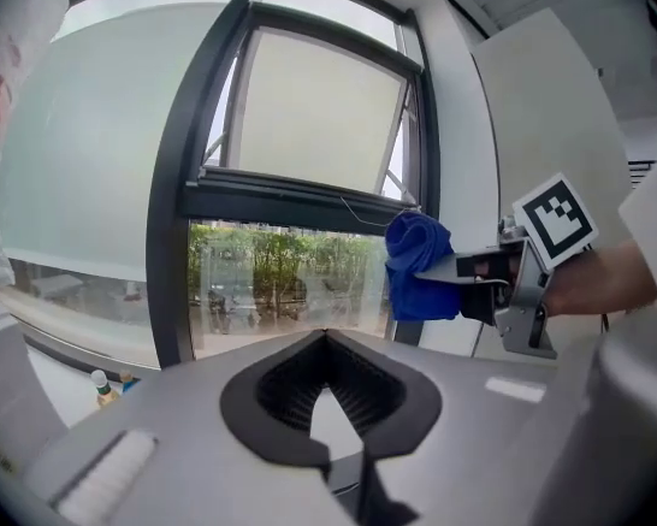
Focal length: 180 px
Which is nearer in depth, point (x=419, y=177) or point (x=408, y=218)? point (x=408, y=218)
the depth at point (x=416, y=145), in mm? 647 millimetres
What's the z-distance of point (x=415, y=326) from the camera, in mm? 766 millimetres
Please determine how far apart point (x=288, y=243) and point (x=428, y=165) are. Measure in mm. 675 millimetres
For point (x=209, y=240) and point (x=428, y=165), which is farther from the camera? point (x=428, y=165)
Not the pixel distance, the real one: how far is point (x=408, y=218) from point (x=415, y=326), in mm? 735 millimetres
